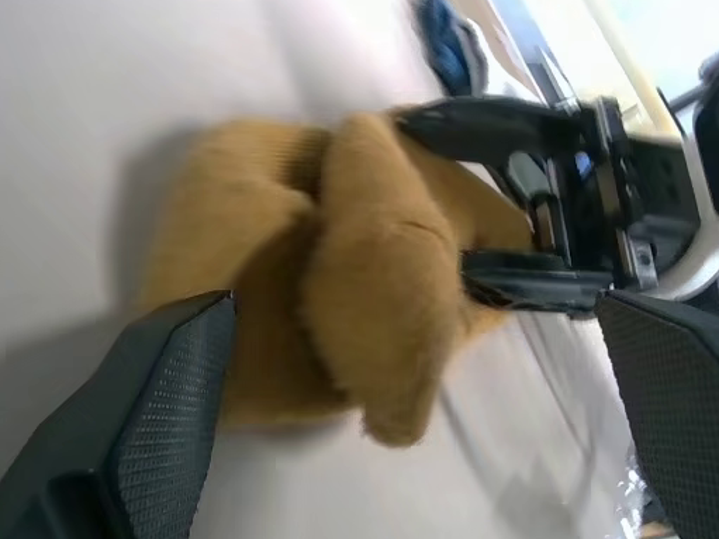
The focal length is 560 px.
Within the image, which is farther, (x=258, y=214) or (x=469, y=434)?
(x=469, y=434)

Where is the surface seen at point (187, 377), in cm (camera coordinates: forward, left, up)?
(7.9, 2.4, -1.5)

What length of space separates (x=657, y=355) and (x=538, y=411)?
6.66 inches

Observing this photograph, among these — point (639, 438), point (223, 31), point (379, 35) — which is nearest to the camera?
point (639, 438)

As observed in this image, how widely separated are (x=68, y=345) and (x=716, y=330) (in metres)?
0.099

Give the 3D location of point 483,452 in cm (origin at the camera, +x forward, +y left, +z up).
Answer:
(18.8, -4.3, -6.2)

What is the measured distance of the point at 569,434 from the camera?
257 millimetres

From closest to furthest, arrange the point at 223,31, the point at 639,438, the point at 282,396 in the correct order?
the point at 639,438 → the point at 282,396 → the point at 223,31

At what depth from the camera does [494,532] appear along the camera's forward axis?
171 millimetres

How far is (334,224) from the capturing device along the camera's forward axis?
11.7 centimetres

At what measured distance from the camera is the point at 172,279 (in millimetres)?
107

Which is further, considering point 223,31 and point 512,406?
point 512,406

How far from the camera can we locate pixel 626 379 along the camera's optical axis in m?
0.092

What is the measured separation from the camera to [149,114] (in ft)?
0.432

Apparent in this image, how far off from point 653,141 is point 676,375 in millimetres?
153

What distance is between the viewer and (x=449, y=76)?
36.0 centimetres

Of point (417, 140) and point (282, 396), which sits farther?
point (417, 140)

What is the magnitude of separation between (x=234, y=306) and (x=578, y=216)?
158mm

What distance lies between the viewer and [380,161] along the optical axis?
124mm

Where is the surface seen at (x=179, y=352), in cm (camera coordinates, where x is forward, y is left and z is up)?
(7.6, 2.4, -1.1)

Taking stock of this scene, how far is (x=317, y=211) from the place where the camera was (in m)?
0.125

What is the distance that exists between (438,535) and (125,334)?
0.108 meters

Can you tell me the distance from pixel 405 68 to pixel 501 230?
0.147 meters
